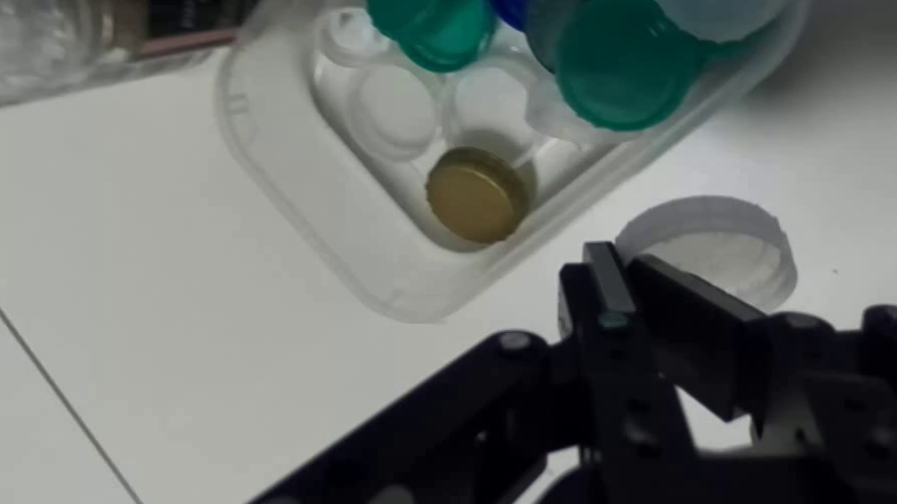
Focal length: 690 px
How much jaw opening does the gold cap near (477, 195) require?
roughly 3.7 centimetres
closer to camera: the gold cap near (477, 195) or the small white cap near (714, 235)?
the small white cap
